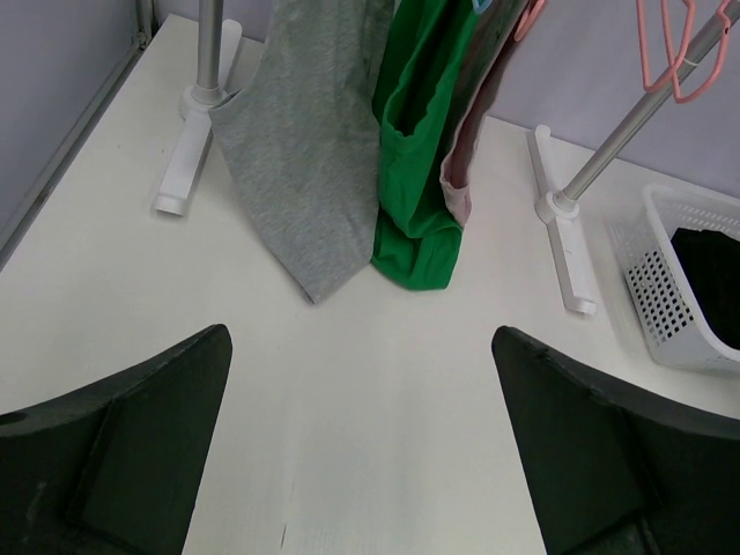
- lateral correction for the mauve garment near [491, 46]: right
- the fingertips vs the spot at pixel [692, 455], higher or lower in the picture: higher
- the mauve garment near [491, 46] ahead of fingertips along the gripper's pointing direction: 271 mm
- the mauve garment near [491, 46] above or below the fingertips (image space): above
